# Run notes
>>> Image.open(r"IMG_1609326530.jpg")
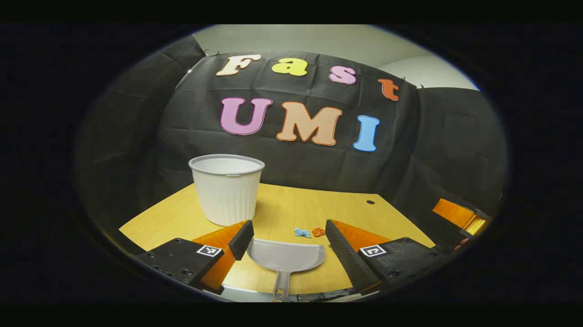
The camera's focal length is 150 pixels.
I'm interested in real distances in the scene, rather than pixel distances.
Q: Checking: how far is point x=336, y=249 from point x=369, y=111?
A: About 0.77 m
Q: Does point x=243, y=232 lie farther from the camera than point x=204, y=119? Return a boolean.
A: False
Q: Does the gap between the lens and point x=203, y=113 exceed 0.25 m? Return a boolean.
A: True
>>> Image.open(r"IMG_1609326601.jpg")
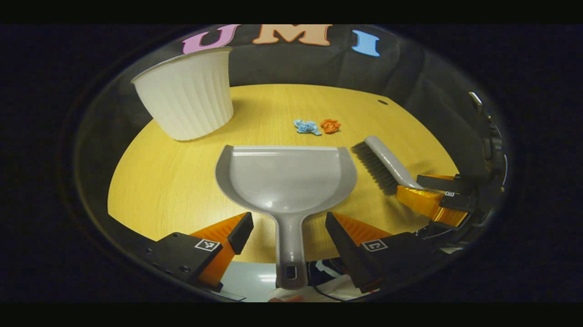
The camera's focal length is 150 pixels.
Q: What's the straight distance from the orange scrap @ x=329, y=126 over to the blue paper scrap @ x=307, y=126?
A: About 0.07 m
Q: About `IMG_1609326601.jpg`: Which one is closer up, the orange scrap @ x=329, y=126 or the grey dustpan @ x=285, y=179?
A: The grey dustpan
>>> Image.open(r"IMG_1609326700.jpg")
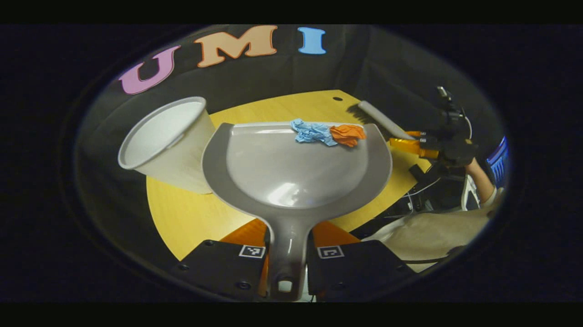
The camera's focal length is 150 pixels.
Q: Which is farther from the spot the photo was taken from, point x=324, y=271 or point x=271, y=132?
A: Point x=271, y=132
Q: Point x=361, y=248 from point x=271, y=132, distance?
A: About 0.17 m
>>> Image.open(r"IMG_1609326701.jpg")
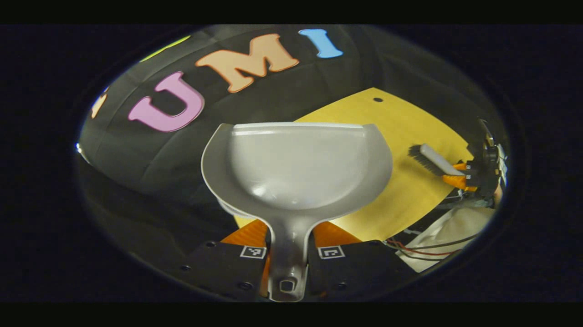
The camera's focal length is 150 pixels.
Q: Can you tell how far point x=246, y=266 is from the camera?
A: About 0.05 m
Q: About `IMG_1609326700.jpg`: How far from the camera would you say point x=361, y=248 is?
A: About 0.07 m
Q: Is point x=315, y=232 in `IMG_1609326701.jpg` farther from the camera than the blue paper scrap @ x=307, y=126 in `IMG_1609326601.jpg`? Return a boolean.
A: False
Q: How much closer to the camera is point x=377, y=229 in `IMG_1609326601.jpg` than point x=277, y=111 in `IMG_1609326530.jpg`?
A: 0.54 m
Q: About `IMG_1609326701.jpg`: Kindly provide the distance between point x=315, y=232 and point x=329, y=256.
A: About 0.04 m
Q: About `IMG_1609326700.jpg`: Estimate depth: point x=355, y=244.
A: About 0.07 m
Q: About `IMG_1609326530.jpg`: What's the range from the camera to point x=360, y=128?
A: About 0.66 m
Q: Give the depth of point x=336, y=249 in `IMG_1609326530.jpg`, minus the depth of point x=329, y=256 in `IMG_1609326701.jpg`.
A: 0.04 m
